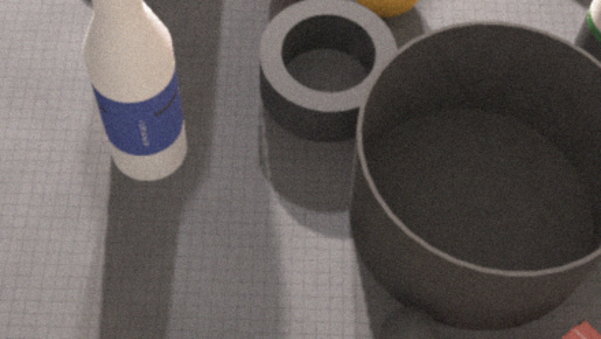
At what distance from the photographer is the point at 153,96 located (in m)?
0.657

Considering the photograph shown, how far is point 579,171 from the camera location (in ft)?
2.495

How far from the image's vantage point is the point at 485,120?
78.6cm

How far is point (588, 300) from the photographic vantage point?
718 millimetres

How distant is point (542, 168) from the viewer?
0.766m

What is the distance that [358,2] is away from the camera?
0.819m

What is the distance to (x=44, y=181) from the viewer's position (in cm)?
75.2

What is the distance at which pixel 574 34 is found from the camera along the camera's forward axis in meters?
0.836
